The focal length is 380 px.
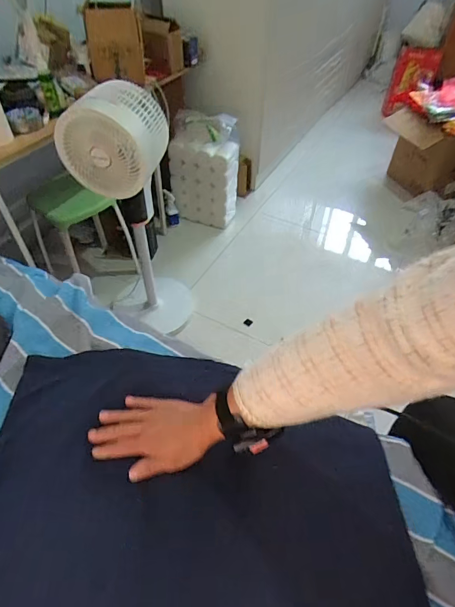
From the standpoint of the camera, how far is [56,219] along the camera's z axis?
4.386ft

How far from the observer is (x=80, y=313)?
0.680 m

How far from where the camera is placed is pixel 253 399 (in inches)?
17.62

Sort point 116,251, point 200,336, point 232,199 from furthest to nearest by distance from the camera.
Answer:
1. point 232,199
2. point 116,251
3. point 200,336

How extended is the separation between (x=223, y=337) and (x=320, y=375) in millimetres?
1183

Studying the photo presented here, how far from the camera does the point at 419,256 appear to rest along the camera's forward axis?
1.878 m

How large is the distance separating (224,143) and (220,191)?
0.754 feet

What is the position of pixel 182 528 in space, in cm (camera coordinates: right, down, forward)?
(-5.7, 28.7, 48.9)

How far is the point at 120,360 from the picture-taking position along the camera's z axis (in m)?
0.620

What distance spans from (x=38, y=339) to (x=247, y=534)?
0.445m

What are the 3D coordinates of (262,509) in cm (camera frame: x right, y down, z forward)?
(4.7, 27.2, 50.8)

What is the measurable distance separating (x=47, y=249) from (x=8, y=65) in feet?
2.260

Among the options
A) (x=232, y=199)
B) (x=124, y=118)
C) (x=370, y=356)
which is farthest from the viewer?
(x=232, y=199)

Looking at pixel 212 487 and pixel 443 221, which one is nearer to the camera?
pixel 212 487

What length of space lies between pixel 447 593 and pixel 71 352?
0.598 m

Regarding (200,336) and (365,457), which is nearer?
(365,457)

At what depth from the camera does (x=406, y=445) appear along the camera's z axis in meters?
0.547

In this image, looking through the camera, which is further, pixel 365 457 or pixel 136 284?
pixel 136 284

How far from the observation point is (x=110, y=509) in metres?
0.484

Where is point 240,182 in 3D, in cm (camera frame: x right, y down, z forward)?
(7.0, -63.6, 202.3)

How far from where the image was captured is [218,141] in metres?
1.729

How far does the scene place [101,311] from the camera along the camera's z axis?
68.9 cm

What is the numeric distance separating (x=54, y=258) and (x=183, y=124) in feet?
2.686
